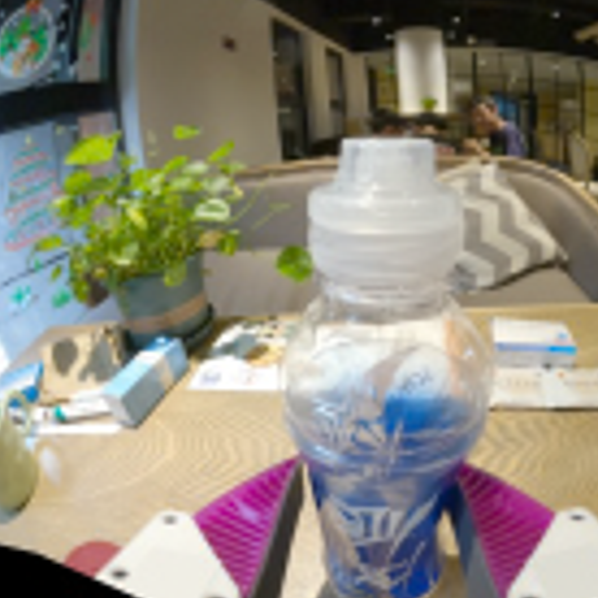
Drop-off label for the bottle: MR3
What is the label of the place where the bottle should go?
The bottle should go to MR3.
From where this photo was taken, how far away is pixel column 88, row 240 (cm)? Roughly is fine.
43
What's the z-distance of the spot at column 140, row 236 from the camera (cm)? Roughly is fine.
41
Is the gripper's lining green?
No, the gripper's lining is purple.
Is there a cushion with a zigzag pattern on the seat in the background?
Yes, a cushion with a zigzag pattern is on the seat.
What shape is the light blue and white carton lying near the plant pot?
It is a long rectangular box.
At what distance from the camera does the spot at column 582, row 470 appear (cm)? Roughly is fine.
21
